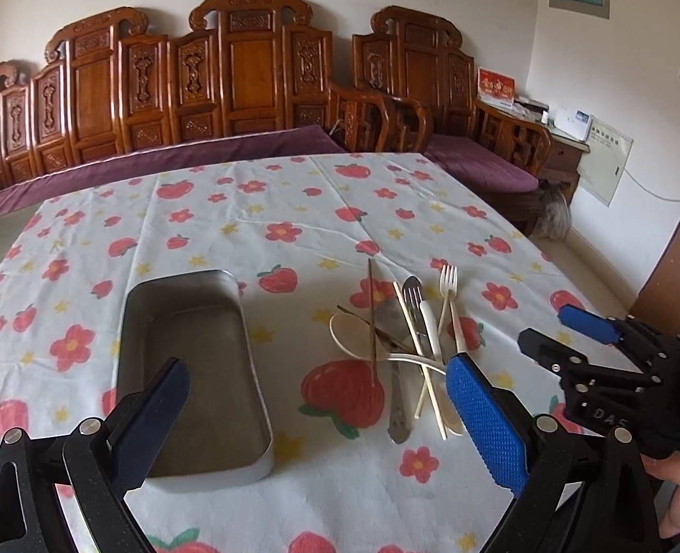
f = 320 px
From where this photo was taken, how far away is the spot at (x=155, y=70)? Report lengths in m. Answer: It's about 0.933 meters away.
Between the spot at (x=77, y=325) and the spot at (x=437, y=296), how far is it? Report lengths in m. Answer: Roughly 0.466 meters.
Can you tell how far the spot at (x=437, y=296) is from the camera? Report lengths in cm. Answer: Its depth is about 40.3 centimeters.
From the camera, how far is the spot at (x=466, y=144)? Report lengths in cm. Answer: Somewhere near 134.4 centimeters.
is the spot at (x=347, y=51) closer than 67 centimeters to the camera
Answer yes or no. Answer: no
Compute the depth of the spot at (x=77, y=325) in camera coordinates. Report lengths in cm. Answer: The depth is 29.4 centimeters.
